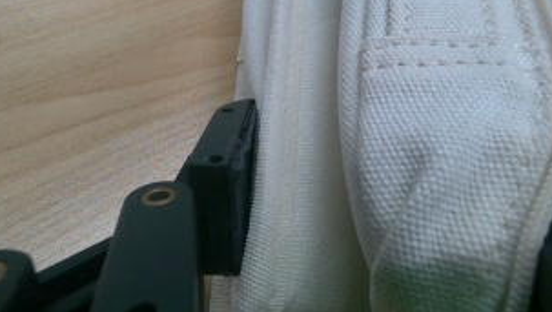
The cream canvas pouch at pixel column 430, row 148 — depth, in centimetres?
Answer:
7.1
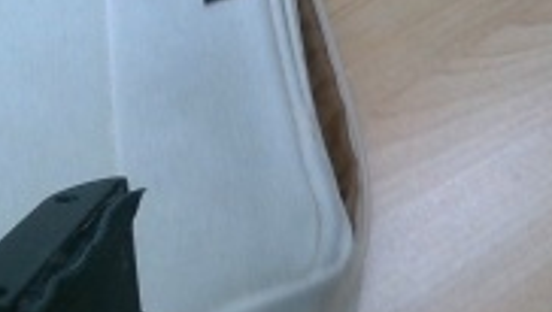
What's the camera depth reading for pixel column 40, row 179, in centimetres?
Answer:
20.5
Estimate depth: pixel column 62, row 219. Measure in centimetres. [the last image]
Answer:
9.0
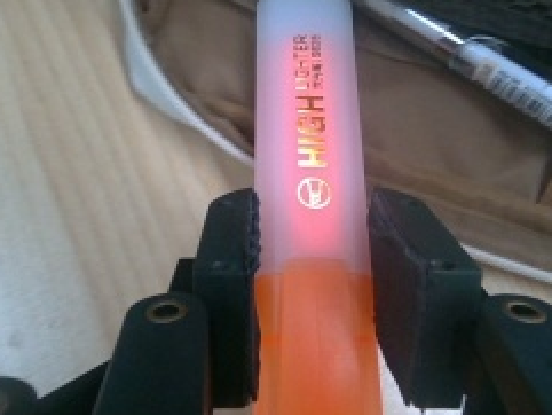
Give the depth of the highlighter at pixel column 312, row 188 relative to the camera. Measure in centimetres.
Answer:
8.8
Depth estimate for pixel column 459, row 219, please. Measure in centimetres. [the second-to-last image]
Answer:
19.3
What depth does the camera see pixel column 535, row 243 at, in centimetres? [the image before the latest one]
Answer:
18.8
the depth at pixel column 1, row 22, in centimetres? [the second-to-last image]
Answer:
23.3
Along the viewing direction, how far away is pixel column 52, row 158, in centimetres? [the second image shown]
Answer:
20.7
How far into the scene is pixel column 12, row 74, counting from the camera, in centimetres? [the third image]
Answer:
14.6
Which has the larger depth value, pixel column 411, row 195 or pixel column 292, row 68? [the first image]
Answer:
pixel column 292, row 68
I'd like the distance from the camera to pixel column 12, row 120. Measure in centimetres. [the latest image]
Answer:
14.1
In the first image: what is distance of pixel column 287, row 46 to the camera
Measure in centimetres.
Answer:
11.1
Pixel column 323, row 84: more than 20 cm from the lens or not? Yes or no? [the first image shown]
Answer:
No
